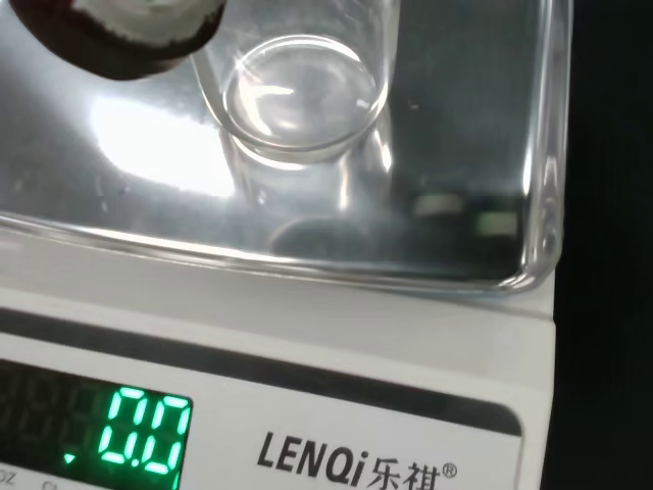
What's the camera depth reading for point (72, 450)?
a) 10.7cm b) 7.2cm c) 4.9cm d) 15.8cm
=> d)
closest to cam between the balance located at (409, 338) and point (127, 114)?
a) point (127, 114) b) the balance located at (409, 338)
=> b)
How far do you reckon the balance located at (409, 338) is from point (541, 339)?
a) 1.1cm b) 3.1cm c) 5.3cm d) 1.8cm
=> b)
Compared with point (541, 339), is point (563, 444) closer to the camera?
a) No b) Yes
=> a)
